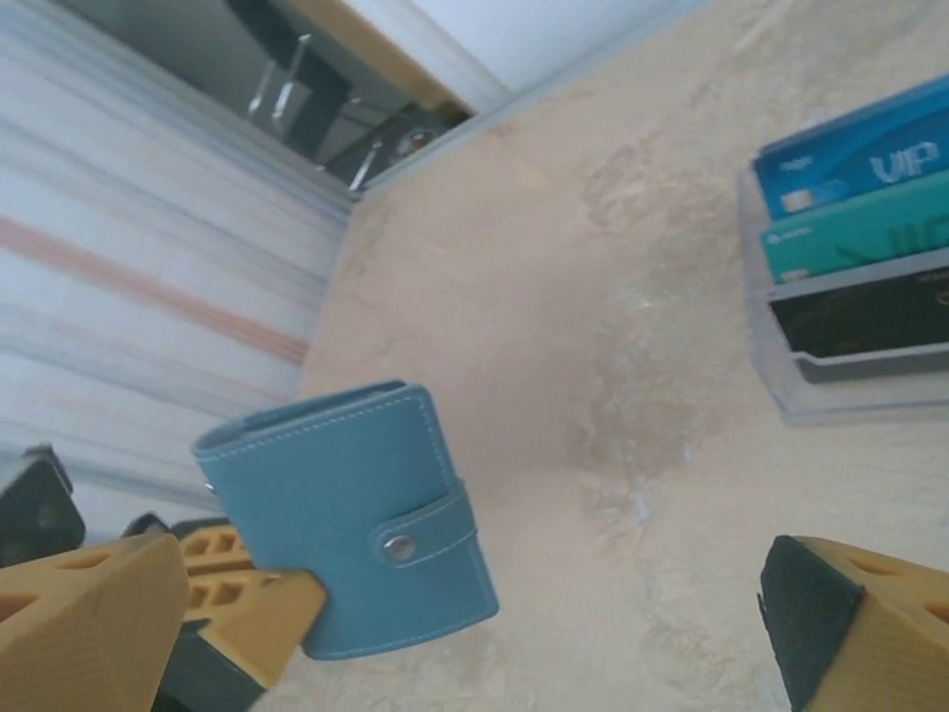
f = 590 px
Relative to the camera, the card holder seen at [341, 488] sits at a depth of 7.5 inches.
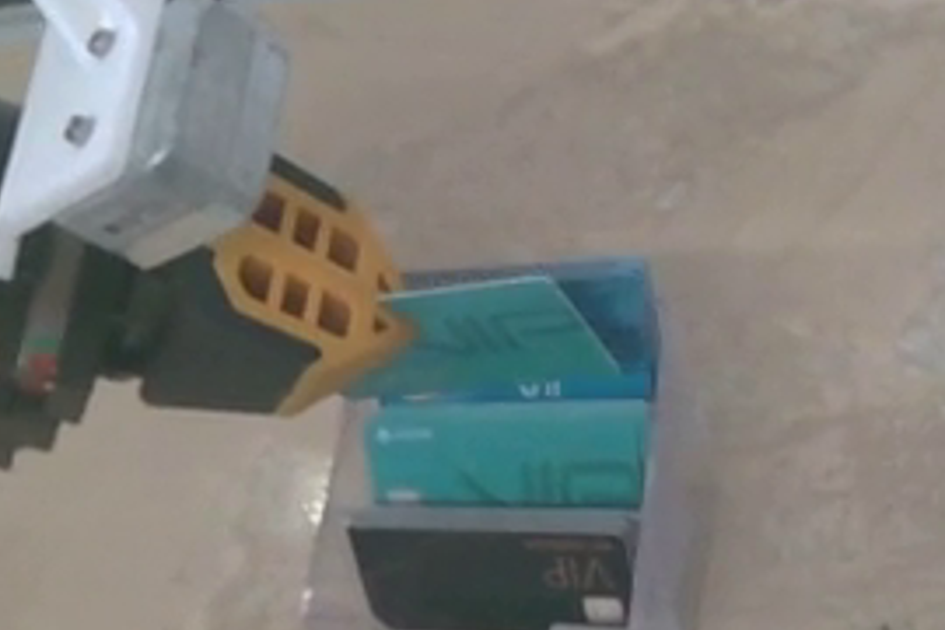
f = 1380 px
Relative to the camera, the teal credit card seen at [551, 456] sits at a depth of 15.7 inches.
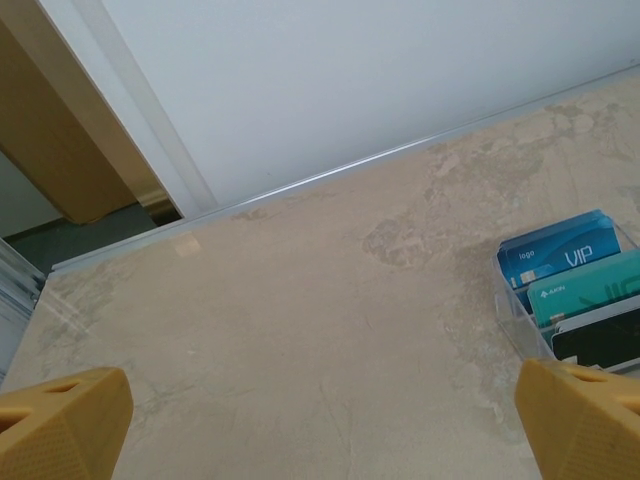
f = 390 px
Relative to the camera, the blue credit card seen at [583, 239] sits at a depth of 12.0 inches.
